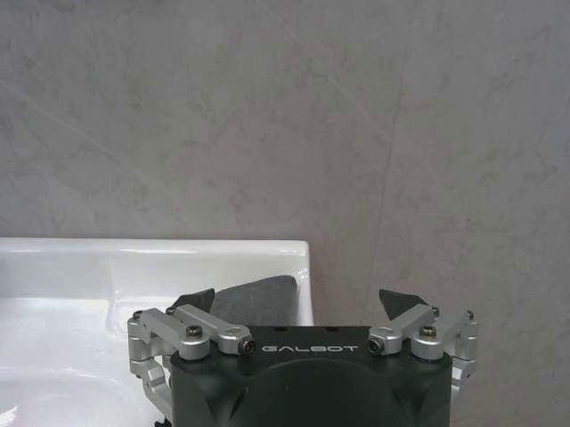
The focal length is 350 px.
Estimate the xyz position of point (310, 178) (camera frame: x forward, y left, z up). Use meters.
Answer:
(0.360, -0.032, 0.038)

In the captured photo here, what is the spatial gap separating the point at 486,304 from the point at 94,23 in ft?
1.754

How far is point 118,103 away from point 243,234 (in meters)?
0.181

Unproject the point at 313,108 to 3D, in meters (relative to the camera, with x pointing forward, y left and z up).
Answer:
(0.326, -0.032, 0.101)

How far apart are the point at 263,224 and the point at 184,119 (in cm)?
13.7

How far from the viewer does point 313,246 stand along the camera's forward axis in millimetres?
401

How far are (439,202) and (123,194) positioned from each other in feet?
1.117

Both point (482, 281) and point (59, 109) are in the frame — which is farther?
point (482, 281)

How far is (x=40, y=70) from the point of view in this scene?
306mm

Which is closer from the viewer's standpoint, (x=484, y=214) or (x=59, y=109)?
(x=59, y=109)

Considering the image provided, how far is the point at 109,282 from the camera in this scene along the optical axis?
38.3 centimetres

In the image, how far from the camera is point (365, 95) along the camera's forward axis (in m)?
0.321

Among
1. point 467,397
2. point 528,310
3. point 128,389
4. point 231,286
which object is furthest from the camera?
point 467,397

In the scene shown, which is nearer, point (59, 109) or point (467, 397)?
point (59, 109)

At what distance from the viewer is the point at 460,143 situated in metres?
0.344

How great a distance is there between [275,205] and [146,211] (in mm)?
141

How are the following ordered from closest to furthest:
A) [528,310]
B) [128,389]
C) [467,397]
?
[128,389], [528,310], [467,397]

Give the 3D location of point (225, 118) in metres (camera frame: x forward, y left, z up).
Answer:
(0.329, 0.051, 0.092)

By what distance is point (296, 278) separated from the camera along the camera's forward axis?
1.189 ft

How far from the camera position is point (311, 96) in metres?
0.321

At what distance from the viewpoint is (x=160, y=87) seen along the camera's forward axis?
12.39 inches

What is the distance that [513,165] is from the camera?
355mm

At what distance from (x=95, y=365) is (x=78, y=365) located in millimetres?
16
